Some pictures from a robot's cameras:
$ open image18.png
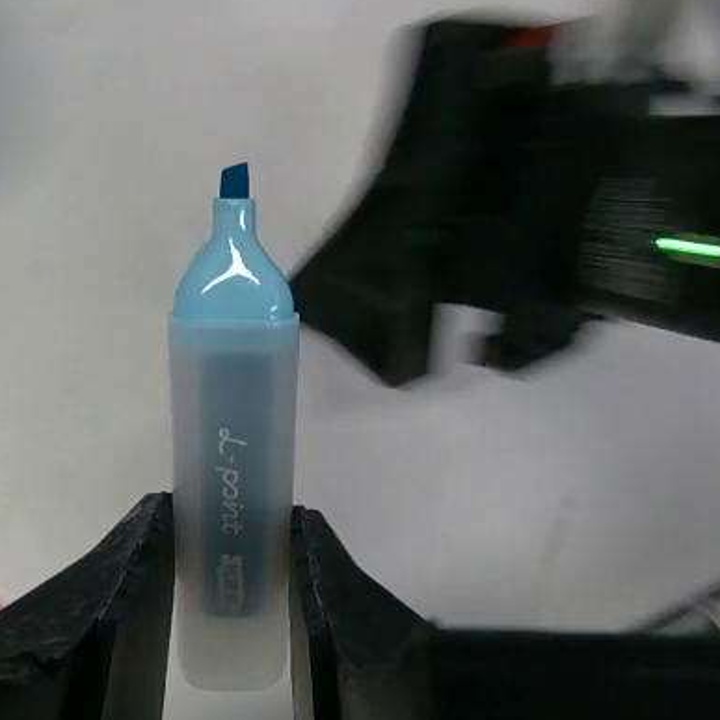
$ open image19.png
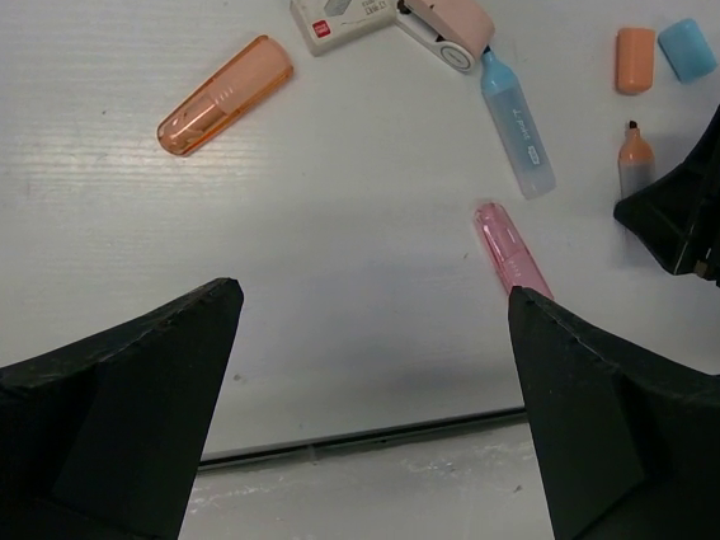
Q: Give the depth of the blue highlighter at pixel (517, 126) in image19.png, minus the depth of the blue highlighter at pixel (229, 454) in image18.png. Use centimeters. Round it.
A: 18 centimetres
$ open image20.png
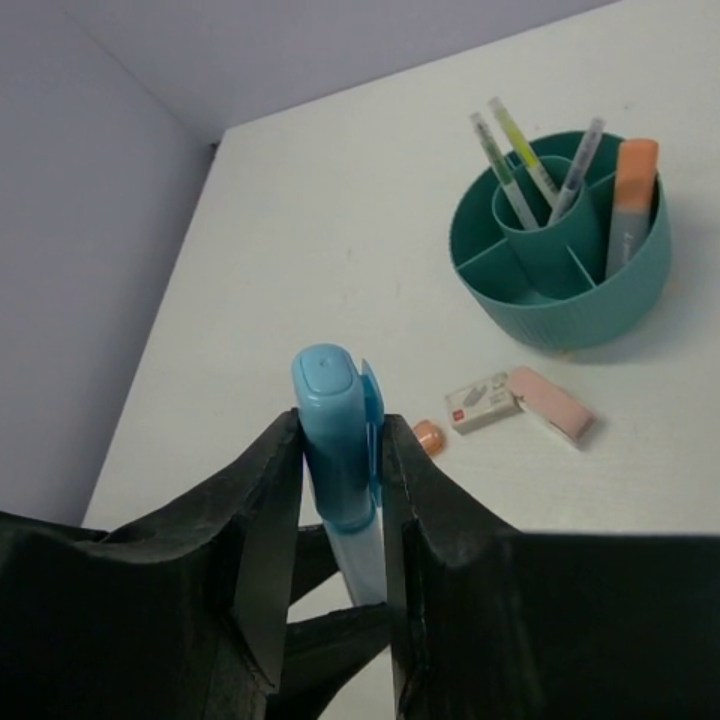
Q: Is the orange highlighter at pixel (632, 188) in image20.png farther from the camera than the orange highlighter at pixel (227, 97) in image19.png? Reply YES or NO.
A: YES
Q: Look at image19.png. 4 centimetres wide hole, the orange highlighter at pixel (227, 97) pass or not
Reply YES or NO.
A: YES
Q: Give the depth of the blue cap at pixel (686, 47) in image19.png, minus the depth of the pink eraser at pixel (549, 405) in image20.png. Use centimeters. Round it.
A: -7 centimetres
